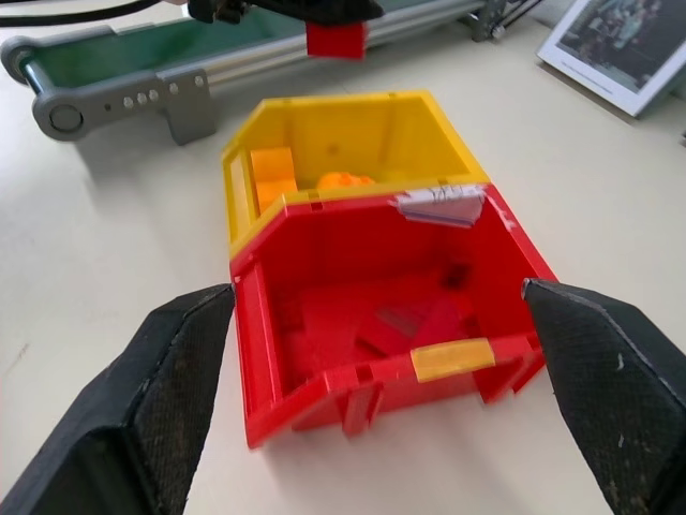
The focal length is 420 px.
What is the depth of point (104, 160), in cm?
38.9
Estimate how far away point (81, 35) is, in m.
0.391
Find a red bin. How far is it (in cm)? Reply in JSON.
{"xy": [322, 398], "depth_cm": 18.3}
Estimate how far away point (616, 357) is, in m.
0.069
